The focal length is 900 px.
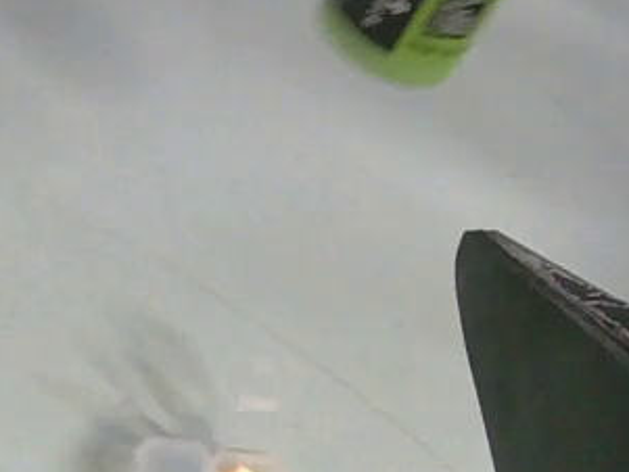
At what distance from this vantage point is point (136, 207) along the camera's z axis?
427mm

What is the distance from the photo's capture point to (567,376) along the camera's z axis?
0.366 feet

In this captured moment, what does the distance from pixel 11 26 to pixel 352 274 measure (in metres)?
0.23

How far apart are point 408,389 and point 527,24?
9.87 inches

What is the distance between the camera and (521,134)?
1.623ft

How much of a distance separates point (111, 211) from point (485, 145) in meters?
0.20

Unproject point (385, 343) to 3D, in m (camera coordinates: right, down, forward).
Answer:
(0.030, 0.047, 0.414)

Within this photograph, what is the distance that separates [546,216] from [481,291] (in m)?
0.34

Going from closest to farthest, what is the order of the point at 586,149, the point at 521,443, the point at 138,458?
1. the point at 521,443
2. the point at 138,458
3. the point at 586,149

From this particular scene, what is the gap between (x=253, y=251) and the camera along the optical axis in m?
0.43

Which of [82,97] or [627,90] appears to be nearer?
[82,97]

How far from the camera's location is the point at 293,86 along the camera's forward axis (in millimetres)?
485

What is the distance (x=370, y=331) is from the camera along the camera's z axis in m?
0.42

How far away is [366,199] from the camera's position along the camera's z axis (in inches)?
17.88

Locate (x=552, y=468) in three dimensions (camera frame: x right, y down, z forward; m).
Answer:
(0.029, 0.028, 0.118)

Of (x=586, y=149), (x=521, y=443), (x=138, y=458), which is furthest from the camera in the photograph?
(x=586, y=149)

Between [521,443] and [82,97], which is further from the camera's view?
[82,97]

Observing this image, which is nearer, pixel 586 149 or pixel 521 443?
pixel 521 443

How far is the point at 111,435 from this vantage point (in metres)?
0.37

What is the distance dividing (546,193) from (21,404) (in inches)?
10.89

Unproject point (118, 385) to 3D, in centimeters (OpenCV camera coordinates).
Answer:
(-8.4, 6.3, 38.0)

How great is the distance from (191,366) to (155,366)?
1.5 centimetres

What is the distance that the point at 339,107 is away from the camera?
1.581ft
